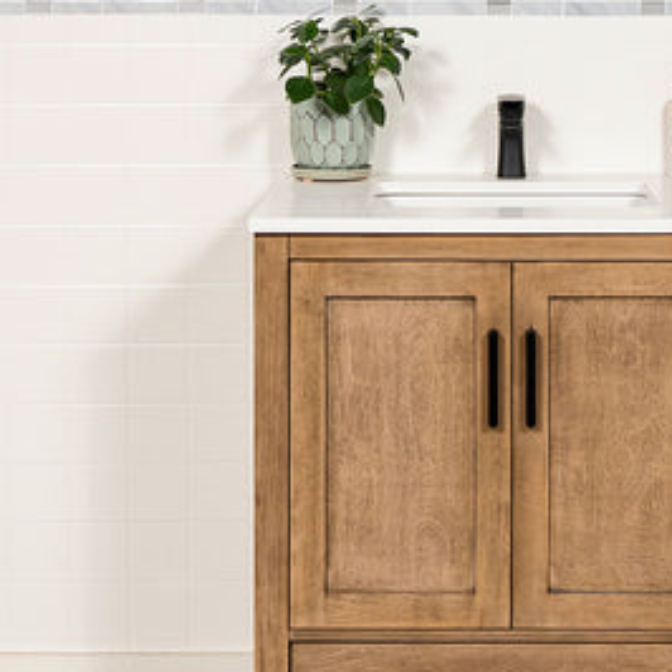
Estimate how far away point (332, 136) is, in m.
2.808
